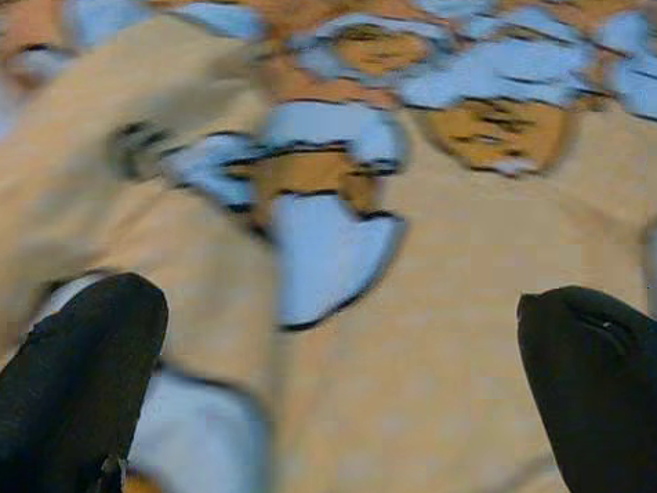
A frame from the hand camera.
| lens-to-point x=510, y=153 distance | 43.7 cm |
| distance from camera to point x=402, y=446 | 26.1 cm |
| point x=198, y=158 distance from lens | 33.4 cm |
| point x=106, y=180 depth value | 31.4 cm |
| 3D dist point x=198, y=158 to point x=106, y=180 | 5.4 cm |
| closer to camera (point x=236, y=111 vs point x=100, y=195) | point x=100, y=195 |
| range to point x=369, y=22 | 66.5 cm |
